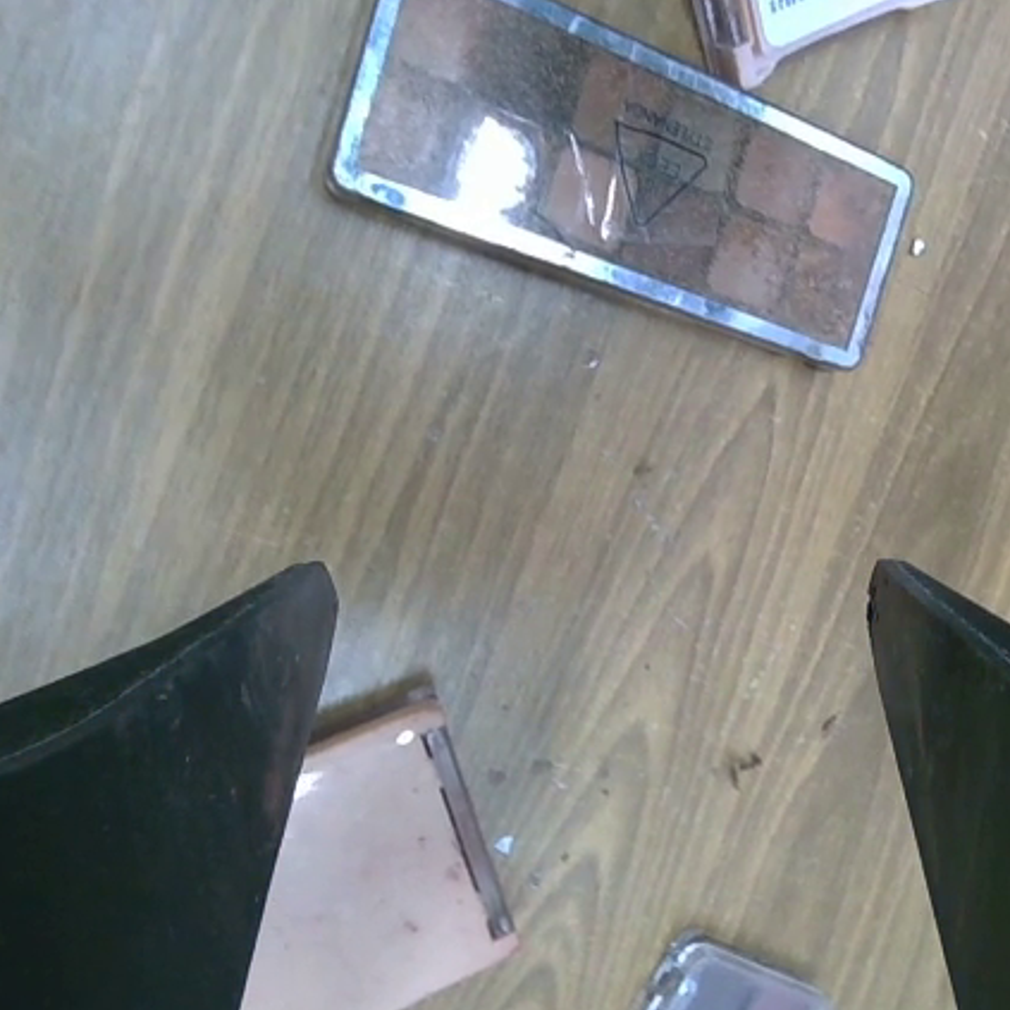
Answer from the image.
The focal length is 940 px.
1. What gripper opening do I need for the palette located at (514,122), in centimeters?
About 5.1cm
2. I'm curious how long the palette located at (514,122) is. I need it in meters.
About 0.127m
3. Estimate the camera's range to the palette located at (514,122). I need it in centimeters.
About 19.4cm
